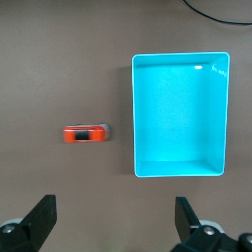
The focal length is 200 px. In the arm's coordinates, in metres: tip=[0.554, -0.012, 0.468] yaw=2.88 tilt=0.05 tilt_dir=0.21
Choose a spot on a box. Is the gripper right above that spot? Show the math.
Box: pixel (180, 170)
Going straight down, the gripper lands at: (132, 125)
Gap right in the picture ≈ 0.136 m
Gap up in the picture ≈ -0.119 m
Picture right, in the arm's axes = (cos(yaw), sin(yaw)) = (cos(2.88), sin(2.88)) = (-0.966, 0.259)
Picture up, in the arm's axes = (-sin(yaw), cos(yaw)) = (-0.259, -0.966)
Move = gap right × picture right + gap up × picture up = 0.136 × (-0.966, 0.259) + (-0.119) × (-0.259, -0.966) = (-0.101, 0.150) m
Goal = tip + move = (0.554, -0.012) + (-0.101, 0.150) = (0.453, 0.138) m
Distance to move = √((-0.101)² + 0.150²) = 0.181 m
Lined up (within 0.02 m)? 0.181 ≥ 0.02, so no
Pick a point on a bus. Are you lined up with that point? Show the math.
Bus: pixel (85, 134)
Going straight down, the gripper lands at: (132, 125)
Gap right in the picture ≈ -0.133 m
Gap up in the picture ≈ -0.019 m
Picture right, in the arm's axes = (cos(yaw), sin(yaw)) = (cos(2.88), sin(2.88)) = (-0.966, 0.259)
Picture up, in the arm's axes = (-sin(yaw), cos(yaw)) = (-0.259, -0.966)
Move = gap right × picture right + gap up × picture up = -0.133 × (-0.966, 0.259) + (-0.019) × (-0.259, -0.966) = (0.133, -0.016) m
Goal = tip + move = (0.554, -0.012) + (0.133, -0.016) = (0.687, -0.028) m
Distance to move = √(0.133² + (-0.016)²) = 0.134 m
Lined up (within 0.02 m)? 0.134 ≥ 0.02, so no
